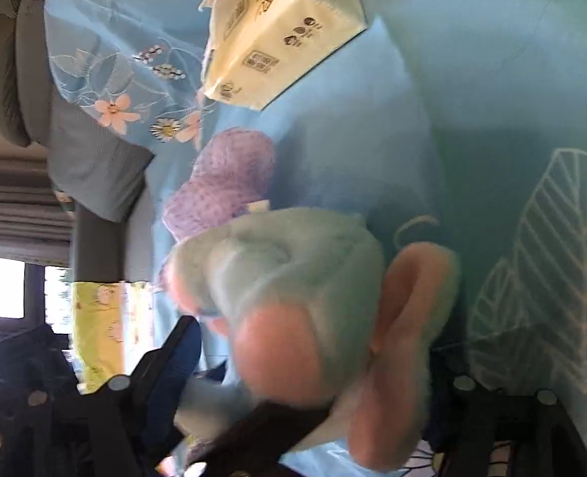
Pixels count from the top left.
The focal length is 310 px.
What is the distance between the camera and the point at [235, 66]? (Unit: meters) 0.177 meters.
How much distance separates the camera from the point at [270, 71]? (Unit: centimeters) 18.3 centimeters.
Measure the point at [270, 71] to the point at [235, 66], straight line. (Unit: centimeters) 2.3 centimeters.
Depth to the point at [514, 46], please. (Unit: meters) 0.075 meters.
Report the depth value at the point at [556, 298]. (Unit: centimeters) 6.4 centimeters.
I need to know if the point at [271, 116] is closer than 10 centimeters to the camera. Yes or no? No.
